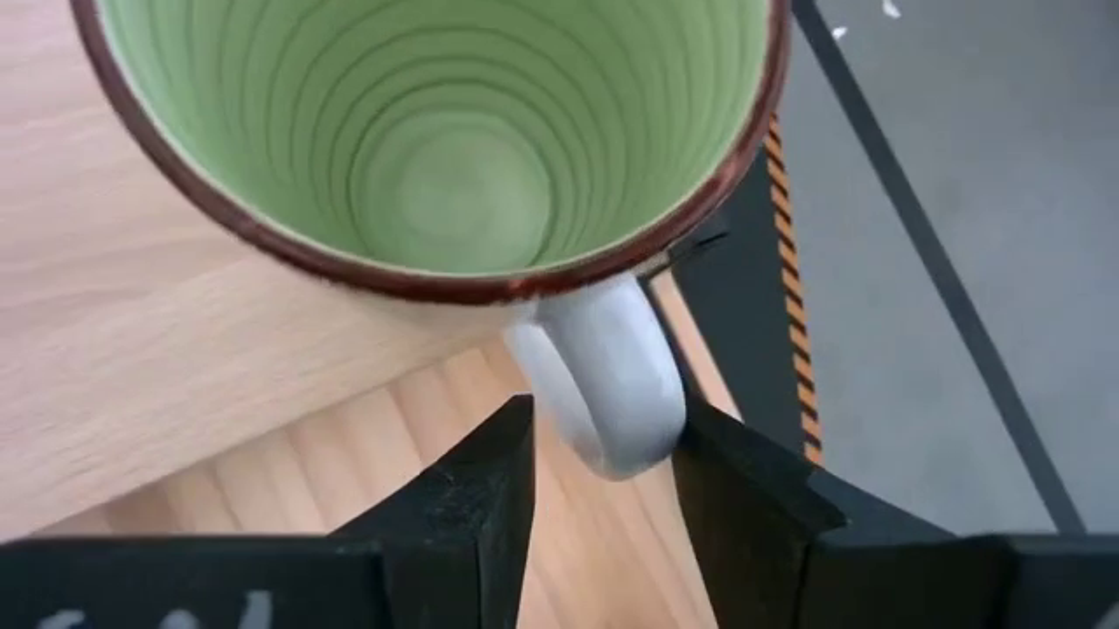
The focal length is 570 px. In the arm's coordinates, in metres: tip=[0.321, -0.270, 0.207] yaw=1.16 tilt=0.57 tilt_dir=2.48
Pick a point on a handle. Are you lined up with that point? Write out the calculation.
Handle: pixel (591, 352)
Where the gripper would land: (609, 413)
Gap right in the image: about -0.008 m
Gap up in the image: about 0.008 m
Image right, in the arm's axes = (cos(yaw), sin(yaw)) = (cos(1.16), sin(1.16)) = (0.399, 0.917)
Image up, in the arm's axes = (-sin(yaw), cos(yaw)) = (-0.917, 0.399)
Move = gap right * image right + gap up * image up = -0.008 * (0.399, 0.917) + 0.008 * (-0.917, 0.399) = (-0.011, -0.004) m
New position = tip + move = (0.321, -0.270) + (-0.011, -0.004) = (0.310, -0.274) m
Distance to move = sqrt((-0.011)^2 + (-0.004)^2) = 0.012 m
Lined up (within 0.02 m)? 0.012 < 0.02, so yes
